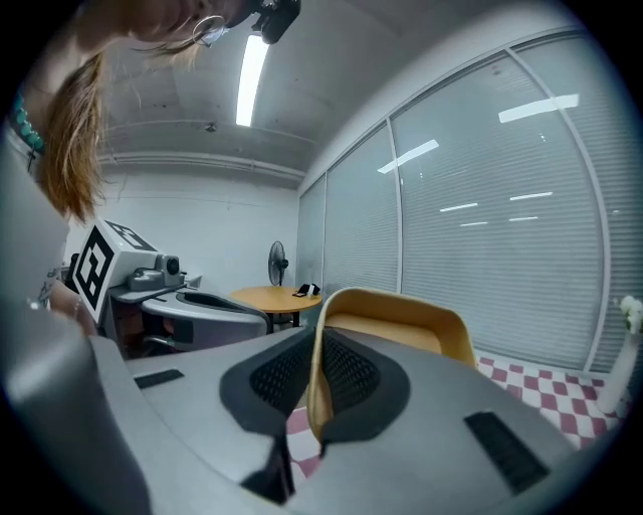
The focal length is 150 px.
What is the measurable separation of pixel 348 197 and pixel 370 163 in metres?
0.399

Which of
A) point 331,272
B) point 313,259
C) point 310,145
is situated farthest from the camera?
point 310,145

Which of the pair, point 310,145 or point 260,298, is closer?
point 260,298

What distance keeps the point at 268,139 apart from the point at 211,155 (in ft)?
3.471

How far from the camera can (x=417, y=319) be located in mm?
133

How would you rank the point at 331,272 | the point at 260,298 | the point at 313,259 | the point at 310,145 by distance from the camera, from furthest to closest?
the point at 310,145 > the point at 313,259 > the point at 331,272 > the point at 260,298

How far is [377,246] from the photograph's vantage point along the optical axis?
3.631 ft

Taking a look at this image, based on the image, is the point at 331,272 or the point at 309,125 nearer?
the point at 331,272

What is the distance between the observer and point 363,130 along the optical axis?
125.6 cm

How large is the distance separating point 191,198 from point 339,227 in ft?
8.900

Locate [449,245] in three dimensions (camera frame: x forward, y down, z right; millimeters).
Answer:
(649, -43, 663)

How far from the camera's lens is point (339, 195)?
163.7 centimetres

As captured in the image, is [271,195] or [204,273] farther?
[271,195]

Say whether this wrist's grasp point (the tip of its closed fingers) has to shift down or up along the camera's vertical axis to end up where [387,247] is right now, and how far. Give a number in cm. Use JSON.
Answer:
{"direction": "up", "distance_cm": 9.8}

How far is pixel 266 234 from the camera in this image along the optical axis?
9.176 feet

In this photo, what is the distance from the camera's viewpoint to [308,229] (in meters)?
2.375

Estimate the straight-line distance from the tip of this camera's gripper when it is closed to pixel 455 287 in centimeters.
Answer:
84.8

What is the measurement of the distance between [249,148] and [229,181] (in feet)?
2.479

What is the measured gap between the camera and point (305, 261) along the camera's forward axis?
93.95 inches

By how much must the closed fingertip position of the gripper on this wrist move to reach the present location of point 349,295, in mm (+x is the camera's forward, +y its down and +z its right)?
(18, -18, 30)

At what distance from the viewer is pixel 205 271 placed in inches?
90.28

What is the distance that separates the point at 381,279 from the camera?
1053mm

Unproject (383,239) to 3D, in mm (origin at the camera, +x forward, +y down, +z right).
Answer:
(1060, -105, 450)

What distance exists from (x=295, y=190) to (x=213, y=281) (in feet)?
7.915

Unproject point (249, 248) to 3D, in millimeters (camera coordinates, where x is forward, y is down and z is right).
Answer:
(2655, -99, -1340)

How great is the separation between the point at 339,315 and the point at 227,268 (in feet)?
9.553

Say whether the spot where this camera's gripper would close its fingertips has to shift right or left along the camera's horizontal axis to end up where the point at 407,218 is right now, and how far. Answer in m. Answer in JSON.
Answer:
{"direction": "right", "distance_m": 0.558}
